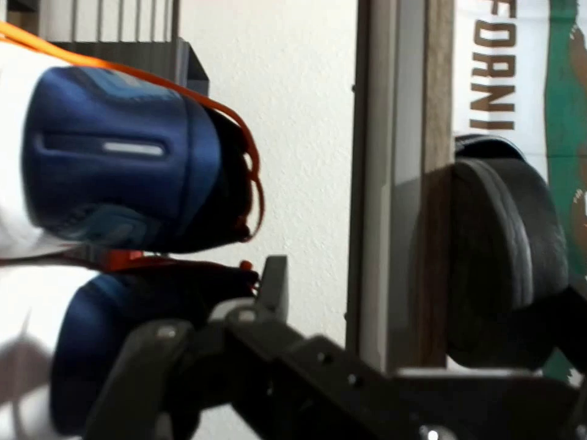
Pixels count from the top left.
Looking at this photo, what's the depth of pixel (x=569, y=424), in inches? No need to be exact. That's 3 inches.
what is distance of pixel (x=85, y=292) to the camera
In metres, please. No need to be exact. Maybe 0.21 metres.
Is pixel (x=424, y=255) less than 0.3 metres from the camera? yes
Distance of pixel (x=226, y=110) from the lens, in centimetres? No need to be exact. Around 27 centimetres.
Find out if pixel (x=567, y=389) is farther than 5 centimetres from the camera yes
